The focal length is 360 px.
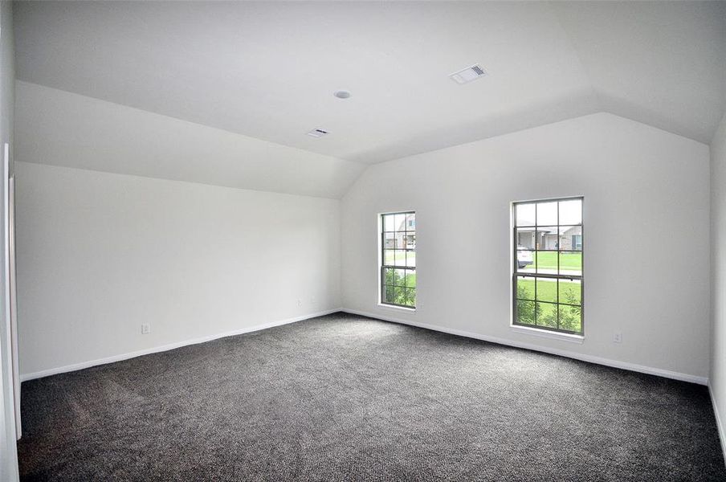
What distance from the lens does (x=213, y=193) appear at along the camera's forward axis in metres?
5.34

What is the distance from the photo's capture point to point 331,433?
2742 mm

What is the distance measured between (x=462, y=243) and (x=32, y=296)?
5.26m

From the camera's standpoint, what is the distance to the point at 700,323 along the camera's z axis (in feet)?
11.5

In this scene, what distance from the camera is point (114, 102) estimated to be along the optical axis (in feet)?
11.4

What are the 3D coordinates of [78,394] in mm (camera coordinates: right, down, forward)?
(-2764, 1485, 3463)

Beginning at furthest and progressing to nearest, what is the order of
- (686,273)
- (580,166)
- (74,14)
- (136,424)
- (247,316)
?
1. (247,316)
2. (580,166)
3. (686,273)
4. (136,424)
5. (74,14)

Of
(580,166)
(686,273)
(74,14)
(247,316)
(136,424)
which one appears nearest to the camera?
(74,14)

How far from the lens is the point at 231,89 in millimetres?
3164

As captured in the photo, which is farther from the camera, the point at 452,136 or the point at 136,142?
the point at 452,136

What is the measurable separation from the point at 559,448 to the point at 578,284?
2379 mm

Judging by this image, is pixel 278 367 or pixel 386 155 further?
pixel 386 155

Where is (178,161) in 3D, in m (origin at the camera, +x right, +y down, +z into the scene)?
(-2.37, -1.02, 4.59)

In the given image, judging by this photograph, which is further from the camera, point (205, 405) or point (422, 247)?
point (422, 247)

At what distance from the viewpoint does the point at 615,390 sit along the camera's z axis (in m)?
3.42

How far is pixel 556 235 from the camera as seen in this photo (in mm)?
4508

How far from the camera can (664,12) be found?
5.61ft

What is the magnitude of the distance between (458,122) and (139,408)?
4.37 metres

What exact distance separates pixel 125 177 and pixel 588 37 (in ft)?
16.3

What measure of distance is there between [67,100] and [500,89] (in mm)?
3989

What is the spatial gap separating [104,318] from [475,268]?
485 cm

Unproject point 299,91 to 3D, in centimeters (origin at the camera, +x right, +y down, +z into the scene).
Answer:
(-57, -134, 320)

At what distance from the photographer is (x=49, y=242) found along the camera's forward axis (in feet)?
12.9
